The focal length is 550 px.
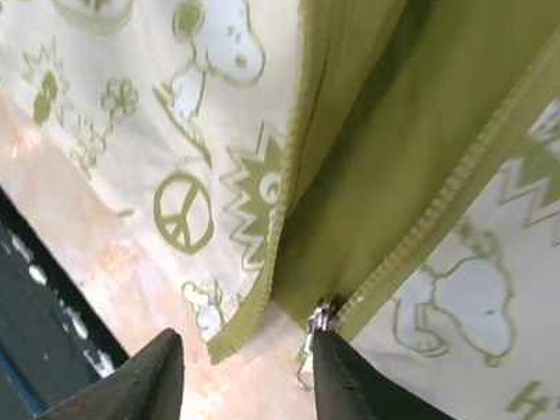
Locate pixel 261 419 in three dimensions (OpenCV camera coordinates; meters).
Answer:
(-0.007, 0.084, 0.213)

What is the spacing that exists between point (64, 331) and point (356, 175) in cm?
16.7

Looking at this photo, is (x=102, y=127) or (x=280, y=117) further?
(x=102, y=127)

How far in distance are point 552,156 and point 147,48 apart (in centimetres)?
13.8

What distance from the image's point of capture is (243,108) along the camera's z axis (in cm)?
18.6

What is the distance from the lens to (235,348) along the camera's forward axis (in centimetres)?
19.7

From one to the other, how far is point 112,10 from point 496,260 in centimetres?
15.8

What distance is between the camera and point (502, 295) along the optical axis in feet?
0.531

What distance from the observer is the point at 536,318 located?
158 millimetres

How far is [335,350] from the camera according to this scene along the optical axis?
0.385 feet

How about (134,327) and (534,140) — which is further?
(134,327)

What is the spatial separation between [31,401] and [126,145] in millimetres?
153

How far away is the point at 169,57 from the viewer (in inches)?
7.65

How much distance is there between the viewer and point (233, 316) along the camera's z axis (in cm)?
19.7

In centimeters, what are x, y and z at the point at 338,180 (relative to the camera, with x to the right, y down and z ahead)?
(1.9, -0.9, 18.0)

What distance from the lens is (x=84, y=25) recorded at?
209mm

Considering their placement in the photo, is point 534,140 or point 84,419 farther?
point 534,140
